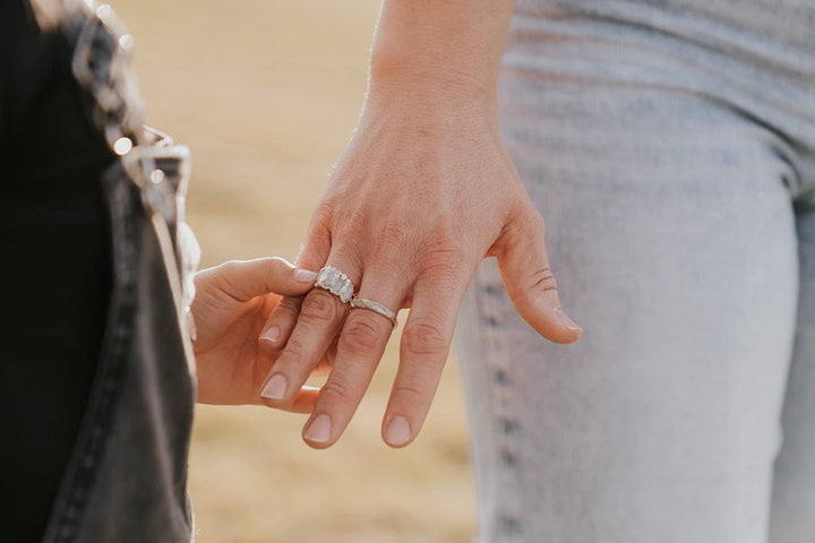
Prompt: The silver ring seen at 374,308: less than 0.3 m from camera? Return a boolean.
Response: false

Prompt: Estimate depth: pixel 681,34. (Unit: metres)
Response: approximately 0.71 m

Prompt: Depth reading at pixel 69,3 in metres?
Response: approximately 0.51 m

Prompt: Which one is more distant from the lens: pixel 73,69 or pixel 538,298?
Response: pixel 538,298

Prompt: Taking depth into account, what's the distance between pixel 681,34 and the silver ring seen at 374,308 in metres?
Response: approximately 0.19 m

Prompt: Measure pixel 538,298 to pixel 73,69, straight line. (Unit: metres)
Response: approximately 0.24 m

